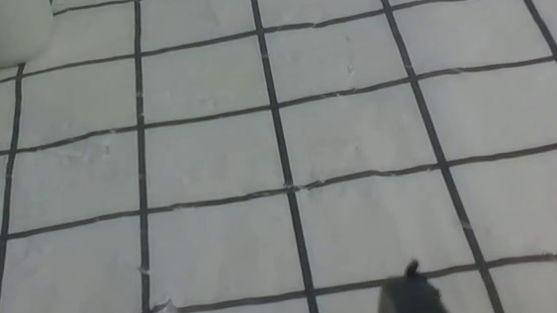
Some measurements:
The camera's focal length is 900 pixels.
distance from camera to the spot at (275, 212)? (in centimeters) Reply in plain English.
Seen from the camera, the spot at (275, 212) lies at a depth of 30 centimeters.

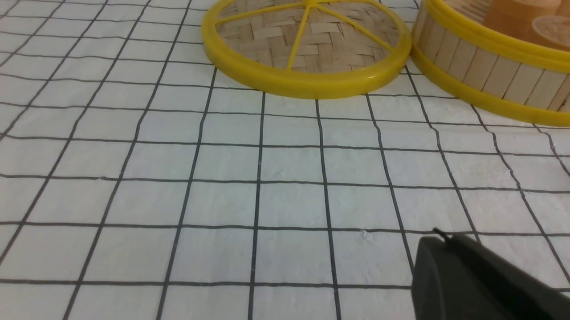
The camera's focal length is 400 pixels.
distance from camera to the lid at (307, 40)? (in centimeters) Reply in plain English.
Seen from the camera, the lid at (307, 40) lies at a depth of 38 centimeters.

